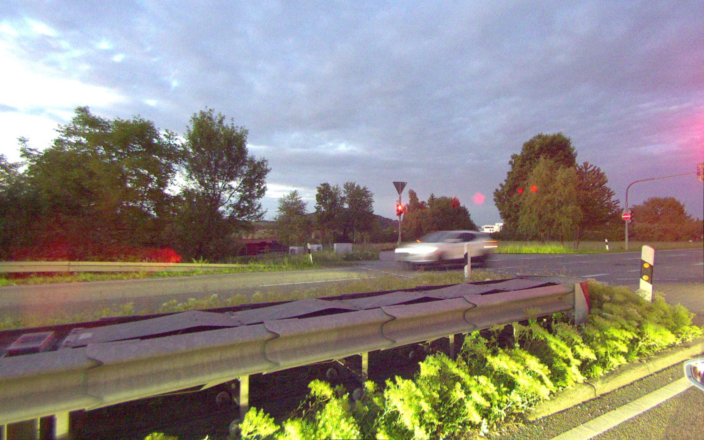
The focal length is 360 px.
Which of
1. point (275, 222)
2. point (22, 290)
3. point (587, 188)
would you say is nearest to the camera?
point (22, 290)

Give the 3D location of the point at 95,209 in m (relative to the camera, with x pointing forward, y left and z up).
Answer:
(15.94, 11.45, 0.56)

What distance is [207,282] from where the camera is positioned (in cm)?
1112

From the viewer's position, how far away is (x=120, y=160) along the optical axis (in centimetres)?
1450

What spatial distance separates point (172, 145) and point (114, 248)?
4789mm

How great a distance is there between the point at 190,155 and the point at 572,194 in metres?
32.4

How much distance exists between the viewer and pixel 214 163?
53.6 feet

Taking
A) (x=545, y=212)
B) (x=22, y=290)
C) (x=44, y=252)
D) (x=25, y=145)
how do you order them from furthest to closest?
(x=545, y=212) > (x=25, y=145) > (x=44, y=252) > (x=22, y=290)

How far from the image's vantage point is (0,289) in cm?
989

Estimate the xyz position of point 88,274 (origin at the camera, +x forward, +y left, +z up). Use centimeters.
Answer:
(1204, 887, -168)

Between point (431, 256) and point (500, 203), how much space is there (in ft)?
92.8

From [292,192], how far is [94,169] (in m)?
60.9

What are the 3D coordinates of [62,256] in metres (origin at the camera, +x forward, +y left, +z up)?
(14.35, 11.60, -1.30)

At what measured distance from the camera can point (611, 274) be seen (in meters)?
12.2

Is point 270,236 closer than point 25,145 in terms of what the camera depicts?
No

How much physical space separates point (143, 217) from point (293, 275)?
807 centimetres

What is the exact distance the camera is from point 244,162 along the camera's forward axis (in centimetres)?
1749

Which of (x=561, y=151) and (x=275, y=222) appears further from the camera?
(x=275, y=222)

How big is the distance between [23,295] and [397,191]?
1590 centimetres

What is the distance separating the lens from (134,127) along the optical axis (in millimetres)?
14029

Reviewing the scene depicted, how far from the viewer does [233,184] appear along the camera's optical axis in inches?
706

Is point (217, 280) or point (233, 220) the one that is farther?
point (233, 220)

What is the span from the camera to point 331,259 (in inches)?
709
